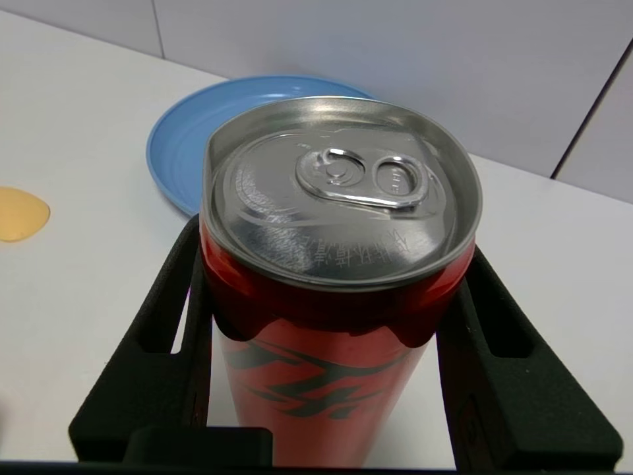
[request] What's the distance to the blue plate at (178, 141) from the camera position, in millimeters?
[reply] Somewhere near 354 mm.
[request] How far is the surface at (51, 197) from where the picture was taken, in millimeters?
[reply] Somewhere near 315 mm.
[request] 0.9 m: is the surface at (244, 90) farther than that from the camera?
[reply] No.
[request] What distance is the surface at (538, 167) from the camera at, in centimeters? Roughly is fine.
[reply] The camera is 37 cm from the surface at (538, 167).
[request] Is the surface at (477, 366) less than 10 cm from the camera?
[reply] Yes.
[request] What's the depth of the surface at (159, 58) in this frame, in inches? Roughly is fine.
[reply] Somewhere near 19 in.
